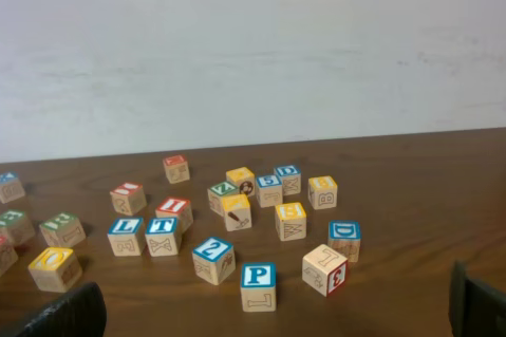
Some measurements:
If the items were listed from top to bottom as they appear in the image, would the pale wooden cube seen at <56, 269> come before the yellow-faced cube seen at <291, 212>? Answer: No.
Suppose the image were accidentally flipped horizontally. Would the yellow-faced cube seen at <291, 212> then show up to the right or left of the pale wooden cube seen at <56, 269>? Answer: Left.
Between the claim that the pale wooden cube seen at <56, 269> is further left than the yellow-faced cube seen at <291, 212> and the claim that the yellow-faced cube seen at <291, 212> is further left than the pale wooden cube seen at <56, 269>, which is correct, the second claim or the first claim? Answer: The first claim.
